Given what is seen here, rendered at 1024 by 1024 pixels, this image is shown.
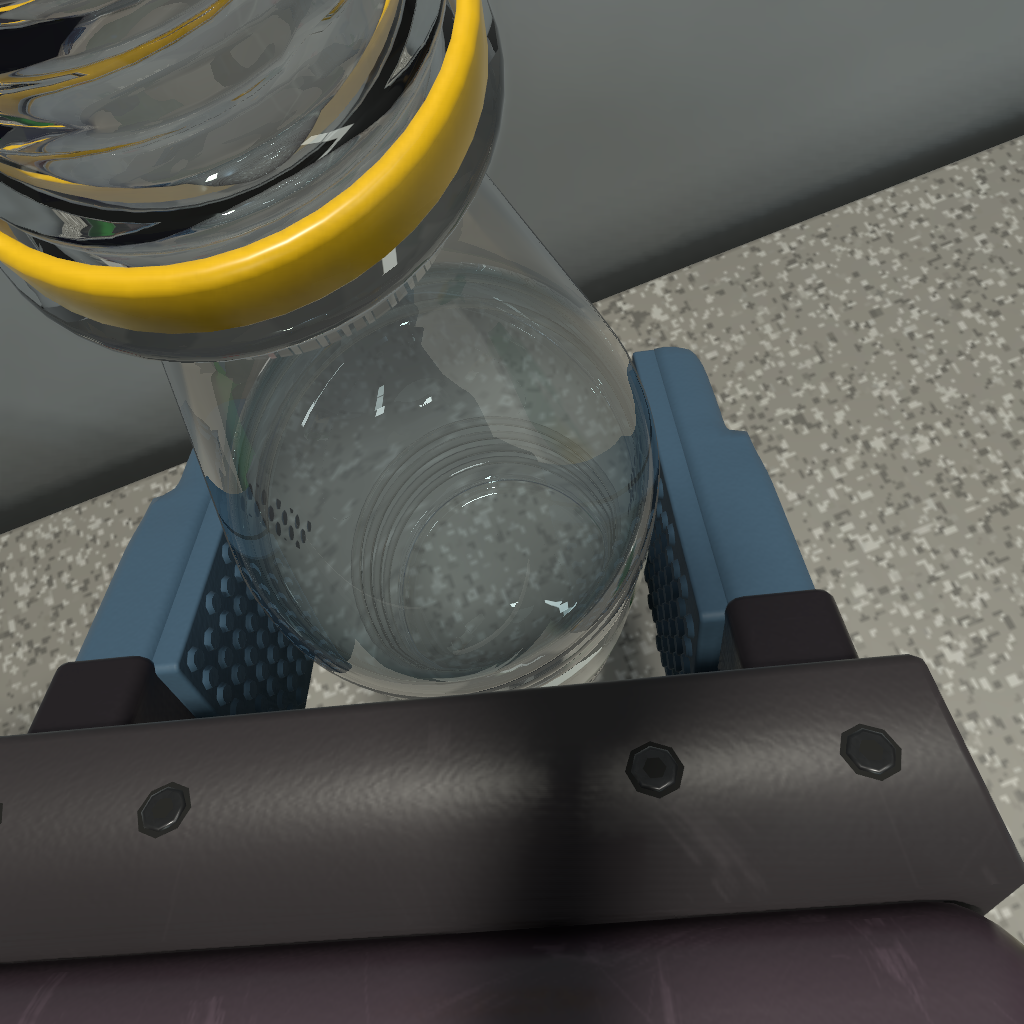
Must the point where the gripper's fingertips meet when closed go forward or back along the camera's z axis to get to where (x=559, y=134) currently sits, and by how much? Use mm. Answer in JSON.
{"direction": "forward", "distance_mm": 77}

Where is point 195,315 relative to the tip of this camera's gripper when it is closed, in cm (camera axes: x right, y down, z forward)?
(-0.7, 0.0, -9.6)

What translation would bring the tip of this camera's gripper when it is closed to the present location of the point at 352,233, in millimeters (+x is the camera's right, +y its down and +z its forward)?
(1, -3, -97)

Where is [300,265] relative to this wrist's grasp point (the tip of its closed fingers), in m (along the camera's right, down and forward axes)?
(-0.001, -0.002, -0.098)

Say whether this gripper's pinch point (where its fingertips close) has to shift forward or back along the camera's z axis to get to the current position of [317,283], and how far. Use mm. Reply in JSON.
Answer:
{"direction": "back", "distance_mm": 96}

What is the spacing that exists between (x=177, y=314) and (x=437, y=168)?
1.4 cm

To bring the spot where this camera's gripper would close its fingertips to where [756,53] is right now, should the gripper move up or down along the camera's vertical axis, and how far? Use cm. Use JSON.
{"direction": "up", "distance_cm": 12.2}

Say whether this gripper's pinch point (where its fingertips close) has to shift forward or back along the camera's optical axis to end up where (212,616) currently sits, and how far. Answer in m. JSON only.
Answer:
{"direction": "back", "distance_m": 0.038}

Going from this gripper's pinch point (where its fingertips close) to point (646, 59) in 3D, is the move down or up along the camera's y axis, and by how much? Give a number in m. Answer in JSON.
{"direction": "up", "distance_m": 0.112}

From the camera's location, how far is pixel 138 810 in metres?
0.064

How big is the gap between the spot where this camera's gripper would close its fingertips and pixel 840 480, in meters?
0.169

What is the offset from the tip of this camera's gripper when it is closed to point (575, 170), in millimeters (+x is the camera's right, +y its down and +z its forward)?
(28, -96, 93)

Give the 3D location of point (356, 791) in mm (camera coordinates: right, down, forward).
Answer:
(-14, 24, 63)

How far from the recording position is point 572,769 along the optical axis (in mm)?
62

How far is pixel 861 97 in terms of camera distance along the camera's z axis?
0.793ft

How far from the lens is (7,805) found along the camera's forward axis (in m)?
0.066

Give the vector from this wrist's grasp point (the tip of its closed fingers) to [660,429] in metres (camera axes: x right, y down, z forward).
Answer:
(0.029, -0.002, -0.030)

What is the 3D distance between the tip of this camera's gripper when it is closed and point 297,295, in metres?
0.096
